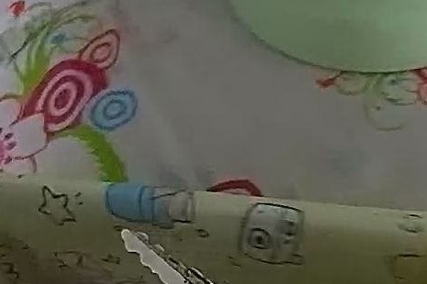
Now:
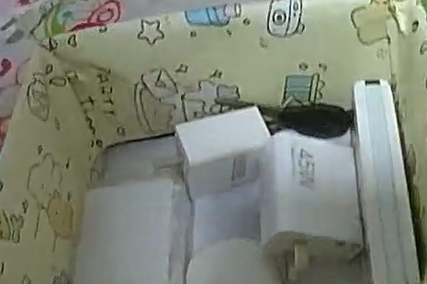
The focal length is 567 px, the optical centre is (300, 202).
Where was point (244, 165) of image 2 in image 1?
out of view
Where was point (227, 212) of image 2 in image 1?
out of view
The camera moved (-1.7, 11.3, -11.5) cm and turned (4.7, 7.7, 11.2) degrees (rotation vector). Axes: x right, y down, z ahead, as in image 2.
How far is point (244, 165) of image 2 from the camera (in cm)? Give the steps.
In image 1: out of view, so can't triangulate
Depth by eye ≈ 29.6 cm
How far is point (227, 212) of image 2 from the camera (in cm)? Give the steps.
In image 1: out of view, so can't triangulate
Depth by eye ≈ 30.6 cm
